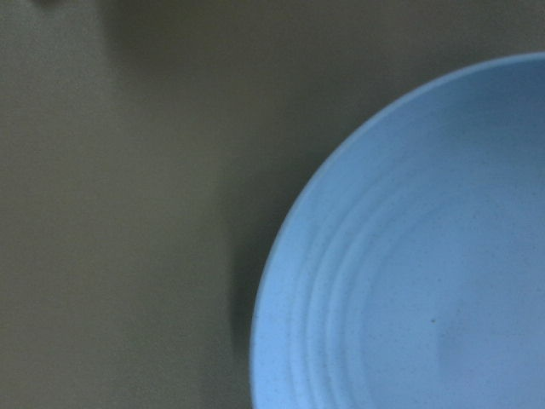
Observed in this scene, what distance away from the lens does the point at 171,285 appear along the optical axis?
6.92 inches

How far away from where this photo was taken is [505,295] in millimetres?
166

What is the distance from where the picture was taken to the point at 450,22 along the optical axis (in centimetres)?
16.9

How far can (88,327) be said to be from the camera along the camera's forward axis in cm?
17.8

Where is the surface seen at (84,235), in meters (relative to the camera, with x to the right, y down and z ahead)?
(-0.084, 0.013, 0.177)

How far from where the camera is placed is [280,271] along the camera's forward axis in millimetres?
147

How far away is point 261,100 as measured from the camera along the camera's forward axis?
0.173m

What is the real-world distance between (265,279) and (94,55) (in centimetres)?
12.5

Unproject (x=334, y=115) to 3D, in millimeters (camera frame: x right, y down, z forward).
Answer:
(27, -40, 172)

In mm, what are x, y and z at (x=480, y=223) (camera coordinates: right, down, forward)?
(87, 7, 166)

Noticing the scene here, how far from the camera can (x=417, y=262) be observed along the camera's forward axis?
167 millimetres

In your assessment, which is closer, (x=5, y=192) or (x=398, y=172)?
(x=398, y=172)

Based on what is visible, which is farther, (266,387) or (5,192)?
(5,192)

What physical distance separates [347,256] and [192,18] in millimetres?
123

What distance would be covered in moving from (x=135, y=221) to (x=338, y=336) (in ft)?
0.332

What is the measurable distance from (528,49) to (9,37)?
228 millimetres

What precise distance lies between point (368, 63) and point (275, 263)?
9.6 cm

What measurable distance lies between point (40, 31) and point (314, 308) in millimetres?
172

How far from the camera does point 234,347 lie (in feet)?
0.574

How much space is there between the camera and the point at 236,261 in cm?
17.4
